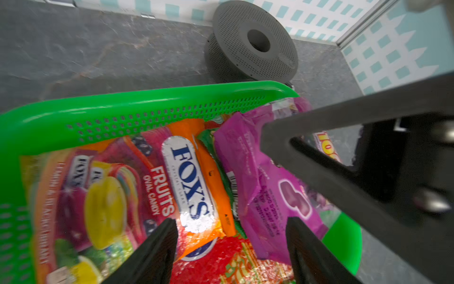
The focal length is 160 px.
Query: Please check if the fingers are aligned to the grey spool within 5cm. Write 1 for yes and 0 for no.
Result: 0
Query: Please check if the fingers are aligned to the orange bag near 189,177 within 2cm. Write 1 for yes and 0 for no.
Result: 0
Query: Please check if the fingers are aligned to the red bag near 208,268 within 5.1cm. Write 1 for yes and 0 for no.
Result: 0
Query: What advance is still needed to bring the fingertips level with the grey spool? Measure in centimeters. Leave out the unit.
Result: 32.6
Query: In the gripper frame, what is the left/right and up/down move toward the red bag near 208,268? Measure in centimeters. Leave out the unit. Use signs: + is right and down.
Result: -2.2, 10.3
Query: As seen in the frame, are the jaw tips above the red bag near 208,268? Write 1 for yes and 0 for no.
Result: 1
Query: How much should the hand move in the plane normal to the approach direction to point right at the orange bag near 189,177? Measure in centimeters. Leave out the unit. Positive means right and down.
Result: -4.3, 2.3
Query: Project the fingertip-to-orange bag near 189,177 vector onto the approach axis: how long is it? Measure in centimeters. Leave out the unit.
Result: 7.1
